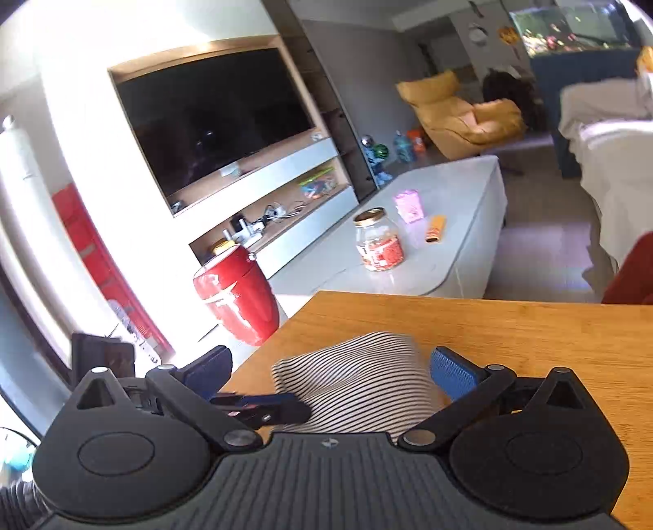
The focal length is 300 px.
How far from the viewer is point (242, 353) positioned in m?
1.474

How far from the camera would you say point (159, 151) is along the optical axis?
1.635 metres

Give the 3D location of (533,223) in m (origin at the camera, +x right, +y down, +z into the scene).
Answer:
(1.073, -0.289, 1.344)

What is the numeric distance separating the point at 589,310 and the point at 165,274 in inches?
76.11

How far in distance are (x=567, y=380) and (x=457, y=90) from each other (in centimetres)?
289.4

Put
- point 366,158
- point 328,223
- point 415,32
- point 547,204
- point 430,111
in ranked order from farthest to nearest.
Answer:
point 415,32 → point 366,158 → point 328,223 → point 430,111 → point 547,204

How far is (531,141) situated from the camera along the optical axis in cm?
253.5

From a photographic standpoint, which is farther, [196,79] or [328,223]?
[328,223]

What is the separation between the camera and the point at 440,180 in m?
1.227

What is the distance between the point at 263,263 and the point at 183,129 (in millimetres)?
1146

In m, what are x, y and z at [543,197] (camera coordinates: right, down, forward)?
(1.321, -0.504, 1.517)

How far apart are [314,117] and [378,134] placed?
1.191 meters

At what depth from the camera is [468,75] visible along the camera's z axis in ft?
14.181

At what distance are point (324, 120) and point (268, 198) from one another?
0.967 m

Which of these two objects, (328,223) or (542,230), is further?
(328,223)

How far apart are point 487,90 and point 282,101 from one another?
2208mm

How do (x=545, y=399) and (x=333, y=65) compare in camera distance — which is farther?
(x=333, y=65)

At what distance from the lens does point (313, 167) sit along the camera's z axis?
266.3 cm

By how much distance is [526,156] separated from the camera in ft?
7.245

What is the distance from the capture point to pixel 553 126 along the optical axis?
1.424 meters

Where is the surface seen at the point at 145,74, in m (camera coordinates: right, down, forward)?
(-1.267, -1.395, 1.456)

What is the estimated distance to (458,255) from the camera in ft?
2.237

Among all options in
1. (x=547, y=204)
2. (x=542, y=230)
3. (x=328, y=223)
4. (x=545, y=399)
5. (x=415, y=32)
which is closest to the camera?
(x=545, y=399)
